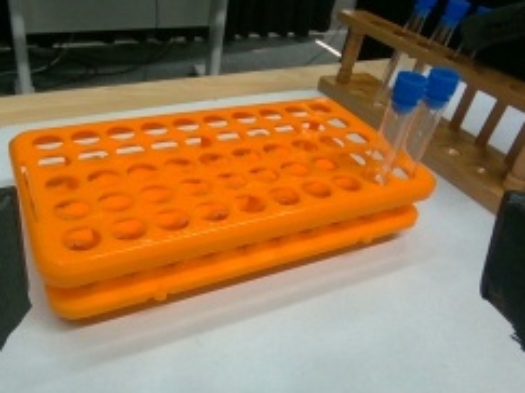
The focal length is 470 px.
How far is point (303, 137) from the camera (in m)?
0.321
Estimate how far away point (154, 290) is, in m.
0.237
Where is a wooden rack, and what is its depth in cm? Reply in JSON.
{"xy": [485, 171], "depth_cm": 38.1}
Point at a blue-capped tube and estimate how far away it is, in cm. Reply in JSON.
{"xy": [409, 91], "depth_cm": 24.6}
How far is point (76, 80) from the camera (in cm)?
190.2
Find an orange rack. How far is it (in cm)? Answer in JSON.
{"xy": [180, 201], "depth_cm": 24.9}
